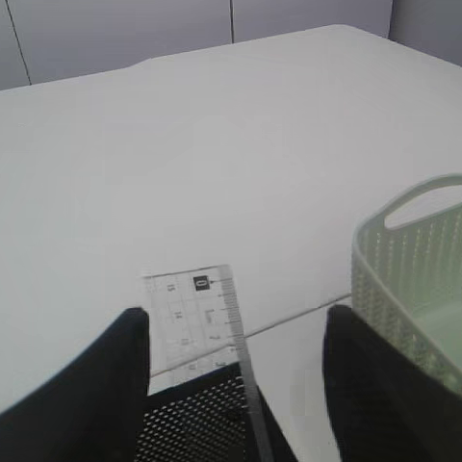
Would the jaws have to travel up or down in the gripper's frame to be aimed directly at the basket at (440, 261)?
Down.
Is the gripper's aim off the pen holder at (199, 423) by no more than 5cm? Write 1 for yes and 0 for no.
0
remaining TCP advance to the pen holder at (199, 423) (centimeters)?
About 3.8cm.
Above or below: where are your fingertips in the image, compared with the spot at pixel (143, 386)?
Above.
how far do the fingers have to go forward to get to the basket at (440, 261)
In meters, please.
About 0.182m.
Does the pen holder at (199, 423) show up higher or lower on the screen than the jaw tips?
Lower.
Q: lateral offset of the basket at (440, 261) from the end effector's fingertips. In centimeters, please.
Right: 13.5cm.
